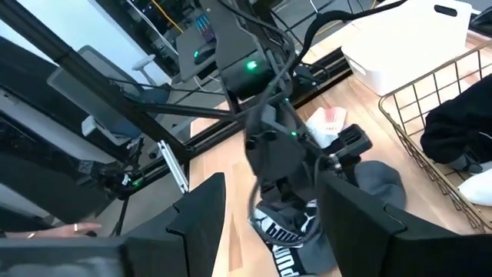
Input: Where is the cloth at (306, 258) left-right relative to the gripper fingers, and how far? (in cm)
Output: right by 7.3
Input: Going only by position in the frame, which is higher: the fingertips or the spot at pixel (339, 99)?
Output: the spot at pixel (339, 99)
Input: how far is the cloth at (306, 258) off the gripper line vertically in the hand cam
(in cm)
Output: down by 24.9
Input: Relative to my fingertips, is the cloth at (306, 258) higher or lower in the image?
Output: lower
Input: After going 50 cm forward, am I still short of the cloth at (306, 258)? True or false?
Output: false
